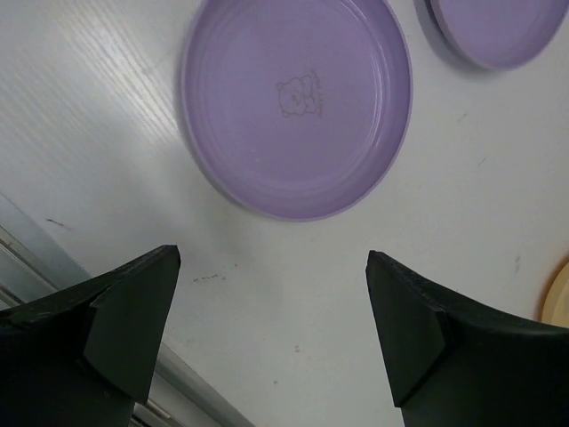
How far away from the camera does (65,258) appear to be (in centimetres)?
24.9

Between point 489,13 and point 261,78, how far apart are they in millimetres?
252

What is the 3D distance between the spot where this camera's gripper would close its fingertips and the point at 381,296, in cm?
4.9

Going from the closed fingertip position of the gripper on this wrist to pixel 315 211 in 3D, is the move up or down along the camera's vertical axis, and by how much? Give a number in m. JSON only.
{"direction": "up", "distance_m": 0.021}

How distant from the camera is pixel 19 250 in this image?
0.238 m

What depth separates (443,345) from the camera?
0.077 meters

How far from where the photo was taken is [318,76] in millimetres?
288

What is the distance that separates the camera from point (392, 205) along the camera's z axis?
355 millimetres

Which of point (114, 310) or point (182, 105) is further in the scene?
point (182, 105)

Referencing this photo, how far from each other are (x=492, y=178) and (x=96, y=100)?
411 millimetres

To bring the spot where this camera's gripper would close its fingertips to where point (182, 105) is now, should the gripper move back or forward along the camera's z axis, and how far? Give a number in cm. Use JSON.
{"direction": "forward", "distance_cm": 8.5}

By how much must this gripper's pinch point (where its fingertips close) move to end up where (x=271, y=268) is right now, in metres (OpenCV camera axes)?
(-0.006, 0.030, 0.167)

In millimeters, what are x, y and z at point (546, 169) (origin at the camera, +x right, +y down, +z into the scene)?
(338, -61, 446)

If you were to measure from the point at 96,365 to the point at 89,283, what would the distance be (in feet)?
0.078

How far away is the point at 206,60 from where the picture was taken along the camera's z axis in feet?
0.808

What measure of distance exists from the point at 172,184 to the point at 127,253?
0.204 ft

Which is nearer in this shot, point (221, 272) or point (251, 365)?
point (221, 272)

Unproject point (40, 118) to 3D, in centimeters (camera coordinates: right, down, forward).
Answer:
(-15.8, -6.3, 22.4)

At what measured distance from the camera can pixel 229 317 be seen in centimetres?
31.2

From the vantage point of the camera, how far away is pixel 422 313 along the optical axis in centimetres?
8.8

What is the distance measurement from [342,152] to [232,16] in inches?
5.51

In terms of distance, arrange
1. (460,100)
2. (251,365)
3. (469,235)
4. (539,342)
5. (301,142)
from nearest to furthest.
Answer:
(539,342)
(301,142)
(251,365)
(460,100)
(469,235)

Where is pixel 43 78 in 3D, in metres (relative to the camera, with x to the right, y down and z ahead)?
(-0.153, -0.088, 0.219)

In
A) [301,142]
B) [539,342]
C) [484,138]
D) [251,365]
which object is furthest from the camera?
[484,138]

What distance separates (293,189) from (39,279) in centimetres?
20.3

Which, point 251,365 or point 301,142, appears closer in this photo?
point 301,142

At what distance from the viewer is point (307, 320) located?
34.7 cm
